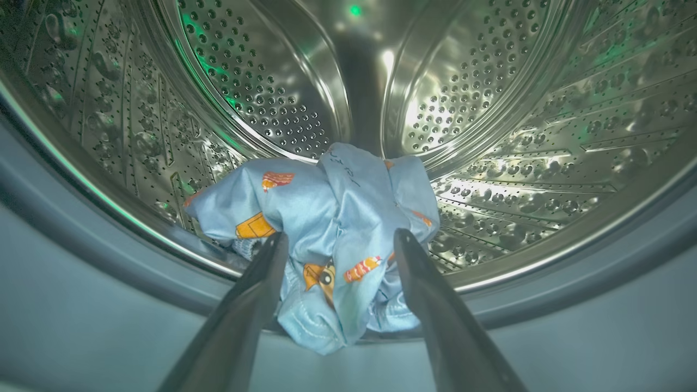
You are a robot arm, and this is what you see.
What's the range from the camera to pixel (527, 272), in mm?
144
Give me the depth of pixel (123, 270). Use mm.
118
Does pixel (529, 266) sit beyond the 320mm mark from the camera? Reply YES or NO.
NO
